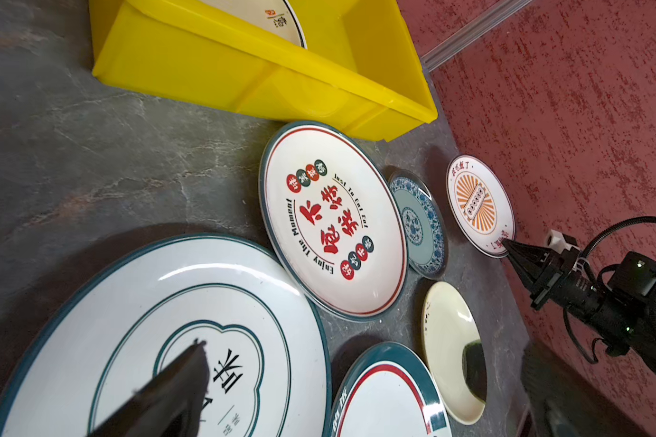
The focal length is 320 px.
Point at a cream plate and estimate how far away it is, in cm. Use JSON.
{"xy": [478, 197], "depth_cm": 59.8}
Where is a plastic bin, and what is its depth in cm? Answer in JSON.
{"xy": [174, 49], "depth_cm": 20.0}
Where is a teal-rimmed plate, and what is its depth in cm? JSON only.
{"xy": [389, 420], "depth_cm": 29.9}
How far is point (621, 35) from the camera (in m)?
0.670
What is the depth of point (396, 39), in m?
0.473
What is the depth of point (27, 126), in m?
0.182
